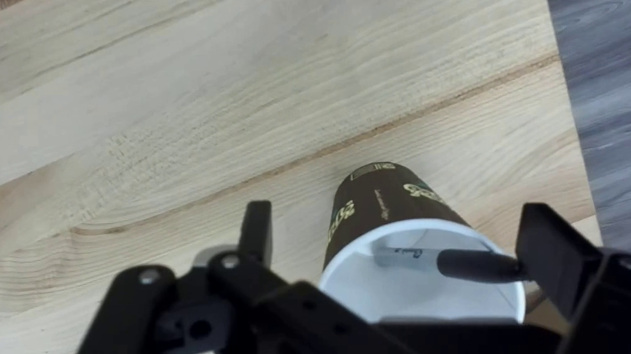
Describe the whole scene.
A dark brown cup with a white interior lies on its side on a light wooden table, with a pen or marker at its opening. Black gripper parts fill the lower part of the view, with one finger close to the marker's dark end. A strip of grey surface is visible beyond the table's edge on the right.
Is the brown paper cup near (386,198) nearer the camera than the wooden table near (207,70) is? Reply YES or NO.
YES.
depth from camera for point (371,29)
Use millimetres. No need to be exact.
254 mm.
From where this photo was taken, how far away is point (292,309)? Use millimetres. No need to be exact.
90 mm.
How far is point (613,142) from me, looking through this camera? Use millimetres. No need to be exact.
1213 mm.
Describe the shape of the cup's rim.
The cup's rim is round.
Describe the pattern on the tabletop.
The tabletop has a streaky wood grain with a darker line running diagonally across it.
